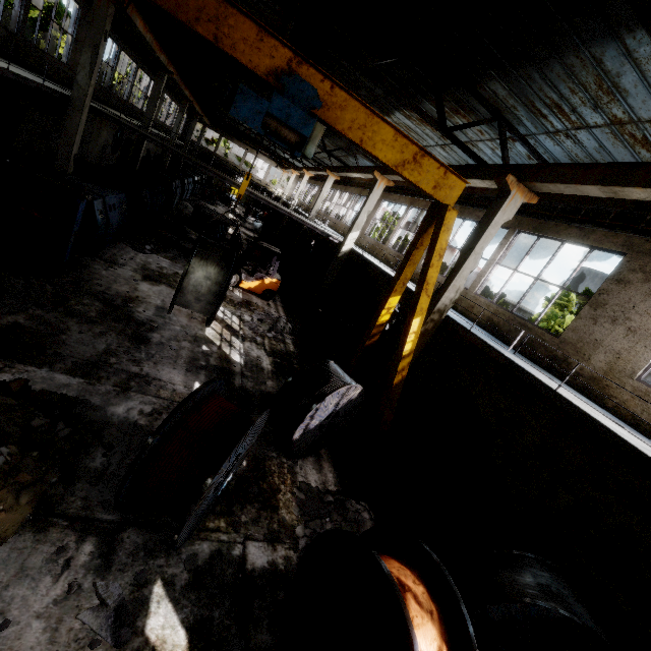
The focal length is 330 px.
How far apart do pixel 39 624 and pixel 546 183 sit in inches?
432

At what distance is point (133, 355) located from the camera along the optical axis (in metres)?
7.53

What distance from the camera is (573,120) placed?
7.92 m

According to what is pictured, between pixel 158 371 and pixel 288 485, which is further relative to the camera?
pixel 158 371

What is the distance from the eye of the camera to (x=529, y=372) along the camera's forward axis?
269 inches

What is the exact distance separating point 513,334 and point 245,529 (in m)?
9.30

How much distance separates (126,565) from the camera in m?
4.04

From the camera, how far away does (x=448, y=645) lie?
3.31 meters

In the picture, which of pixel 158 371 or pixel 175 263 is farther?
pixel 175 263

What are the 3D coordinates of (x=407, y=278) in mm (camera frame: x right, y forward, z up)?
(2292, 9109, 1324)

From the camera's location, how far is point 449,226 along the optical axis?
7746 millimetres

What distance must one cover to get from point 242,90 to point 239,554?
7680 millimetres

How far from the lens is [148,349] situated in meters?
7.99

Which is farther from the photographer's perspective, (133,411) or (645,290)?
(645,290)

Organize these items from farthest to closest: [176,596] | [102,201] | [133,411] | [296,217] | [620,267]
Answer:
[296,217] → [102,201] → [620,267] → [133,411] → [176,596]

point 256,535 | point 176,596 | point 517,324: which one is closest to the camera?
point 176,596

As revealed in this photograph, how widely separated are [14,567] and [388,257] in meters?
18.1

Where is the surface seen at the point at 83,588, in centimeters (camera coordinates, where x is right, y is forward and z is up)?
(-272, 366, -296)

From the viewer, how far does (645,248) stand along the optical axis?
8000mm

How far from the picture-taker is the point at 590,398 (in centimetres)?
789

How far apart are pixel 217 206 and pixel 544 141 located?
109 ft

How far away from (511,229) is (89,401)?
528 inches

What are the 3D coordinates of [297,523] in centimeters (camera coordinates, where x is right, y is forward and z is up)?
(-50, 576, -350)
